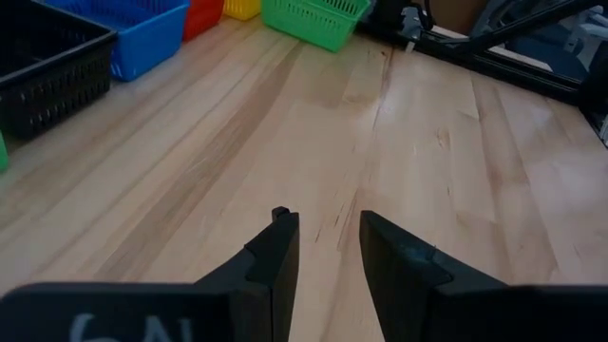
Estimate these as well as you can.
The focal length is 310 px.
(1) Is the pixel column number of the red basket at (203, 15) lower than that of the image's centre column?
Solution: Yes.
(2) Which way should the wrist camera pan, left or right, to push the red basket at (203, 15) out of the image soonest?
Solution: Right.
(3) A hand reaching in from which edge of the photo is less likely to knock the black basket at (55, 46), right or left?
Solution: Right.
